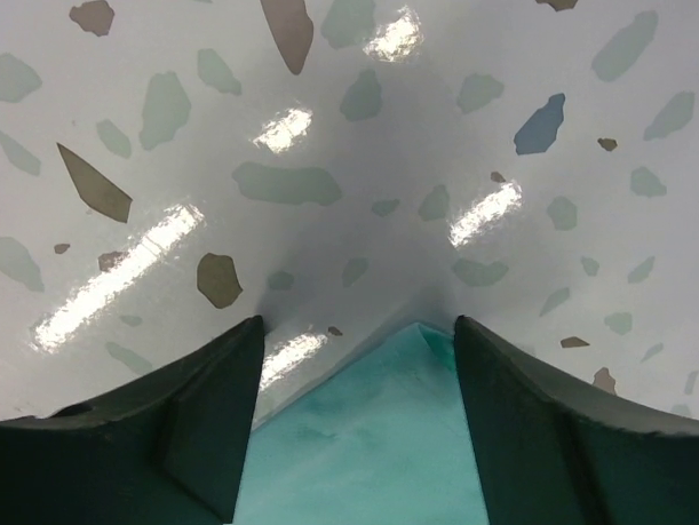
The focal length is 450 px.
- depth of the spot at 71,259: 6 inches
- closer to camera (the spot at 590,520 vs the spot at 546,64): the spot at 590,520
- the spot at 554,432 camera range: 3 inches
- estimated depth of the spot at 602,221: 6 inches
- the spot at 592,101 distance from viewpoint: 5 inches
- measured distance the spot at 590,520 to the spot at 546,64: 5 inches
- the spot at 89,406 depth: 3 inches
